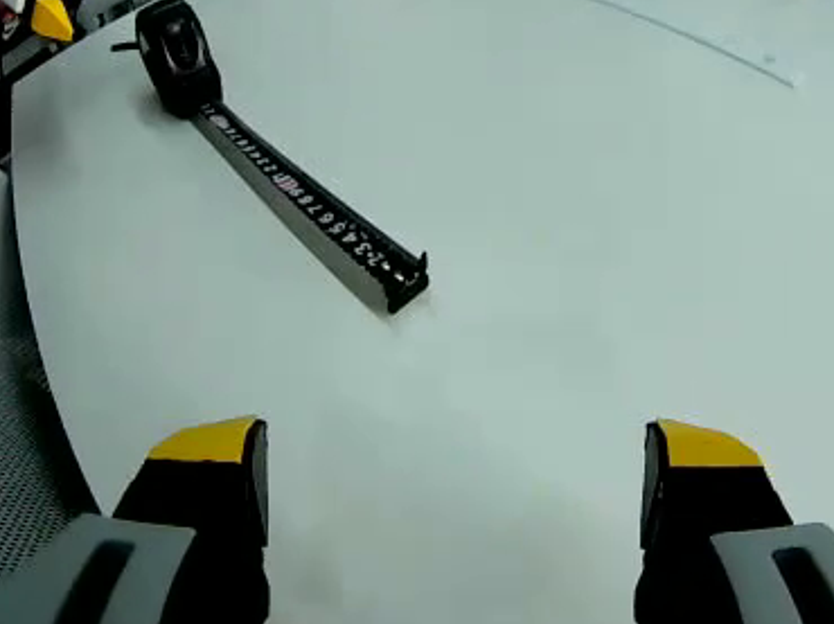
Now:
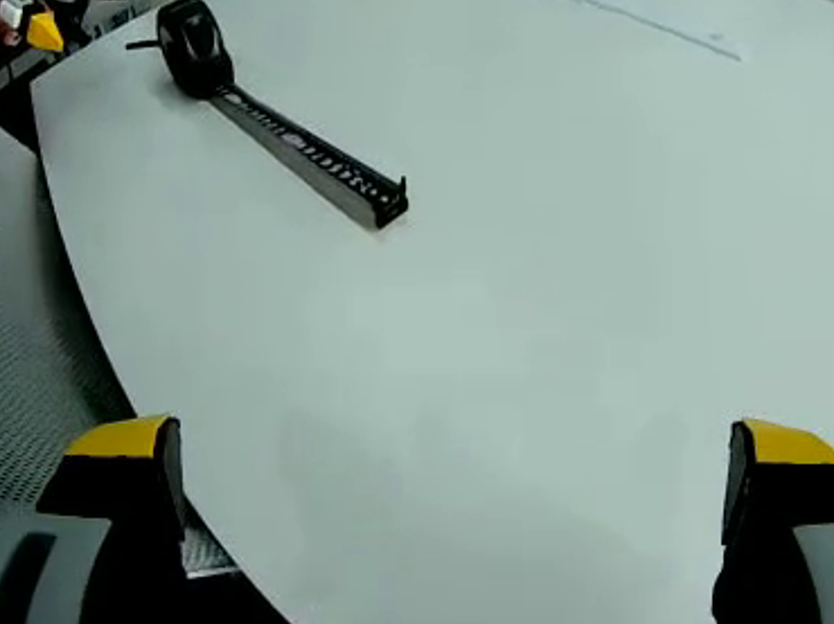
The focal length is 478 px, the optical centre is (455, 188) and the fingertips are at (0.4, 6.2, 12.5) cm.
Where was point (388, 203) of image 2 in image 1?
[404, 283]
